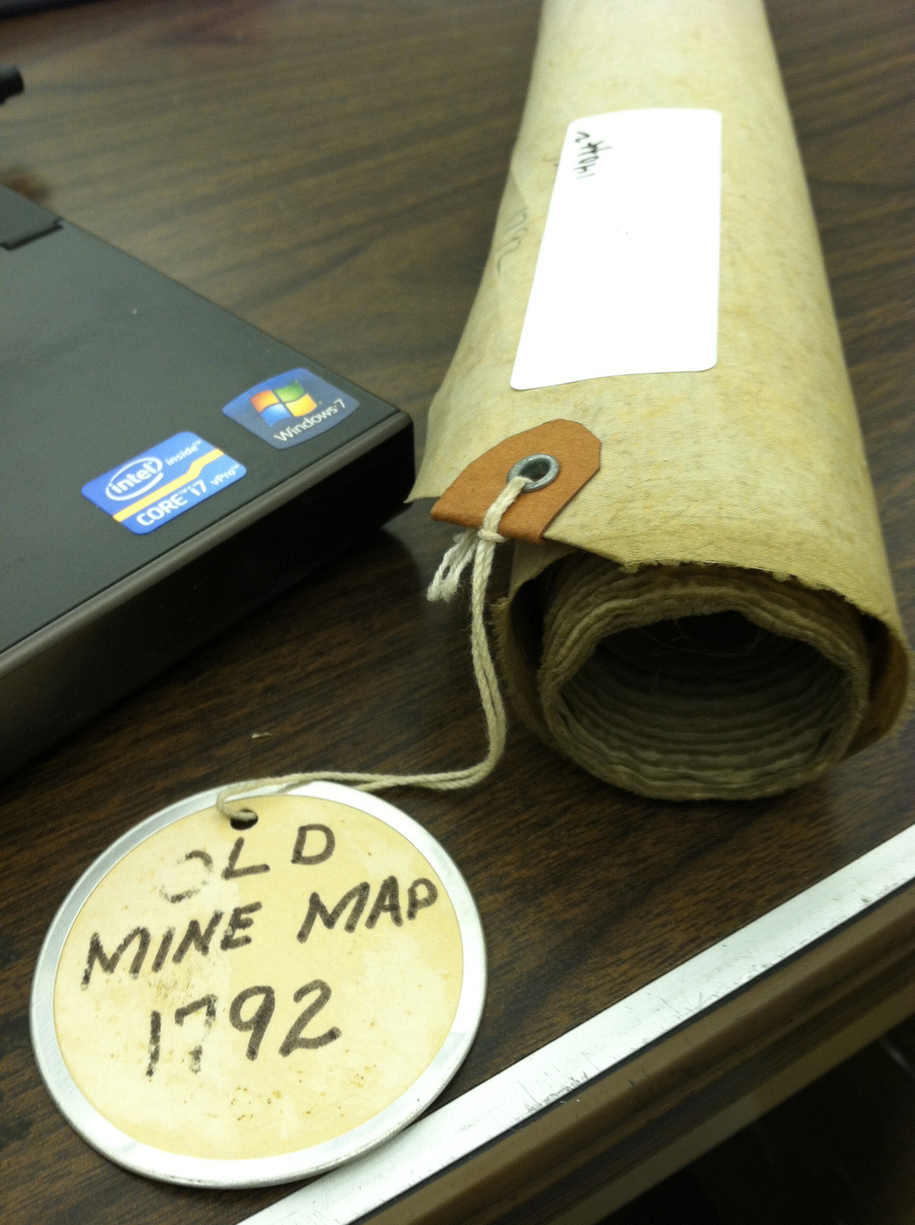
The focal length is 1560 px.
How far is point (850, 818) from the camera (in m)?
0.194
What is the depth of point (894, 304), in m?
0.270
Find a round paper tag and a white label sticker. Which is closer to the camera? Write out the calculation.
Round paper tag: pixel (259, 989), depth ≈ 17.8 cm
White label sticker: pixel (629, 251), depth ≈ 21.2 cm
Compare the depths: 17.8 < 21.2
Answer: round paper tag
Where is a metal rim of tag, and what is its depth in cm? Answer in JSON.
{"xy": [280, 1162], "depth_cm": 16.5}
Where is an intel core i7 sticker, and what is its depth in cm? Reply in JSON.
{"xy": [163, 481], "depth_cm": 20.7}
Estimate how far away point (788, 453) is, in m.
0.182
